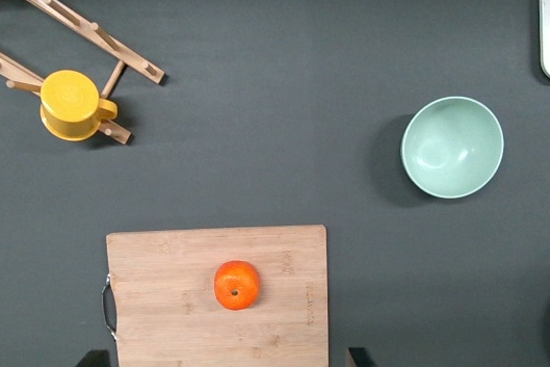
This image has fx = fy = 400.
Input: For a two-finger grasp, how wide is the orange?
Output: 6.2 cm
